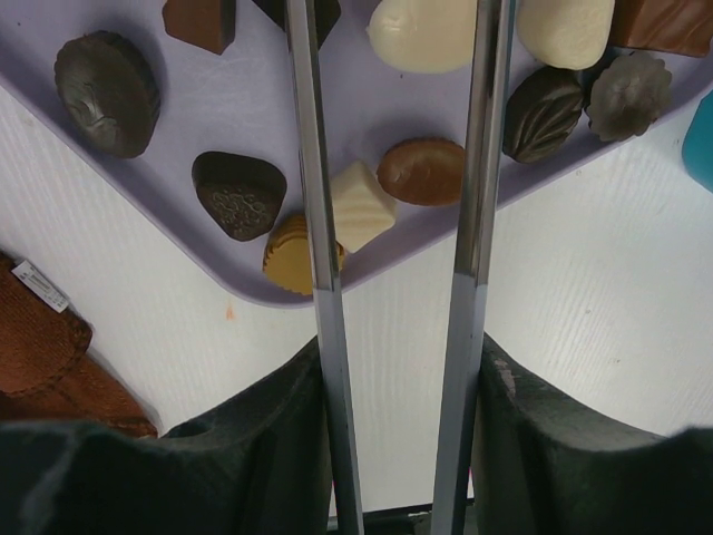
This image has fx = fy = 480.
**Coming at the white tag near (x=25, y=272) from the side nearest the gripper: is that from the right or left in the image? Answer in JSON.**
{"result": "right"}

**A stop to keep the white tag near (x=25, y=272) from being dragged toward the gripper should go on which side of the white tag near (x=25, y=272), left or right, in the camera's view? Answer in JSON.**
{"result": "right"}

